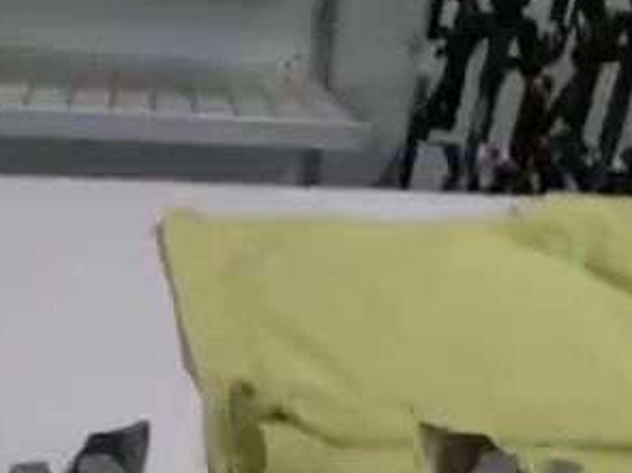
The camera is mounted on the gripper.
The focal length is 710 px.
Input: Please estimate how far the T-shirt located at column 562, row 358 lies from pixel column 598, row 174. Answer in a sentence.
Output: The T-shirt located at column 562, row 358 and pixel column 598, row 174 are 980 mm apart.
